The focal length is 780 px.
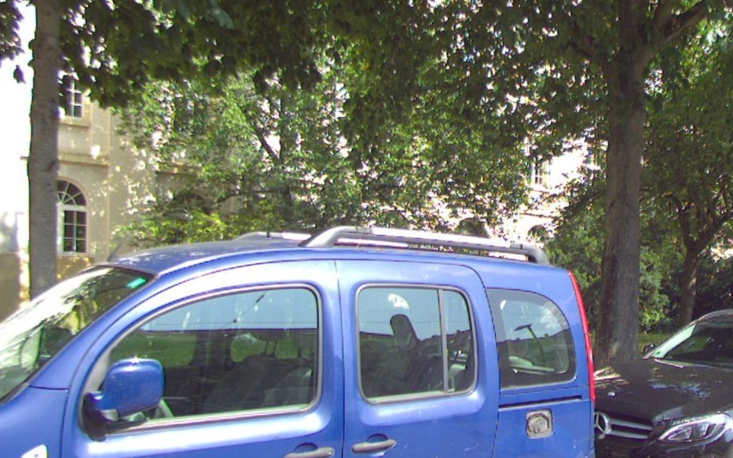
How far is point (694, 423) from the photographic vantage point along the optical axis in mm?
5461

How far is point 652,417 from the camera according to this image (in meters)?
5.52

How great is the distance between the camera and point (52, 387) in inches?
113

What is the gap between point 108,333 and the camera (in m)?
3.03

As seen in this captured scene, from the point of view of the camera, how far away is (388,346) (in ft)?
16.1

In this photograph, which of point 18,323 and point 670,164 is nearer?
point 18,323

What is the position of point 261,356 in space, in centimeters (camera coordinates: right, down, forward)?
(-59, 70, 449)

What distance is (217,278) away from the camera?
3.30 meters

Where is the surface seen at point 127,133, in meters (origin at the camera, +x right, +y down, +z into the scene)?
(-7.44, -2.84, 26.11)

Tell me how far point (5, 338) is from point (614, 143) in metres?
9.00

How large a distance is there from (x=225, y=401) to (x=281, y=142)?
21.3 metres

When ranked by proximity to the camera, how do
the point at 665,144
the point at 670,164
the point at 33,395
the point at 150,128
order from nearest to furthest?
the point at 33,395 → the point at 665,144 → the point at 670,164 → the point at 150,128

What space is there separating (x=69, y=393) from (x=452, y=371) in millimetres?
2071

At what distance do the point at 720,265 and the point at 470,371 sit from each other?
3261 centimetres

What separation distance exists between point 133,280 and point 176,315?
0.24 metres

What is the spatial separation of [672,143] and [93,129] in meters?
17.7

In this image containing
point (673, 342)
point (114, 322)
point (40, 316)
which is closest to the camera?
point (114, 322)

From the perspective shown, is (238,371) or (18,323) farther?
(238,371)

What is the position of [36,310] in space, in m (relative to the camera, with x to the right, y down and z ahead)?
(-1.63, 0.40, 4.10)

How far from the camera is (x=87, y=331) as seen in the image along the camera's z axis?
3041mm

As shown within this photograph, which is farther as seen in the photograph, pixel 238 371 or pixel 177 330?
pixel 238 371

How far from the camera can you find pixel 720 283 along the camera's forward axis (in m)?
30.2

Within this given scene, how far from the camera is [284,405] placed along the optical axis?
12.8 feet
